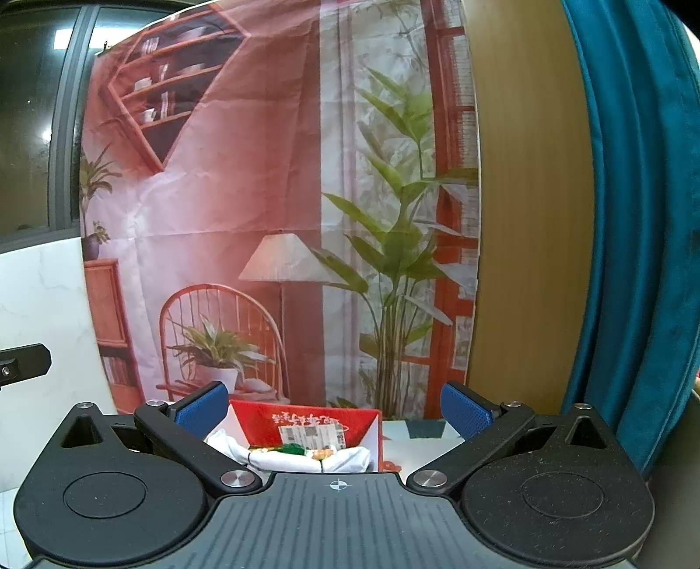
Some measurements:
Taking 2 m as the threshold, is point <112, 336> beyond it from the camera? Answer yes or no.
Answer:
no
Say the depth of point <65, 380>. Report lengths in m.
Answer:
approximately 1.016 m
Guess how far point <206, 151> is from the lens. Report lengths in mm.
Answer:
approximately 777 mm
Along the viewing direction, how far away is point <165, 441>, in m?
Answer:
approximately 0.067 m
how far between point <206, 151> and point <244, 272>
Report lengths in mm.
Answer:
approximately 360 mm
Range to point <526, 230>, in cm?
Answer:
approximately 68.1 cm
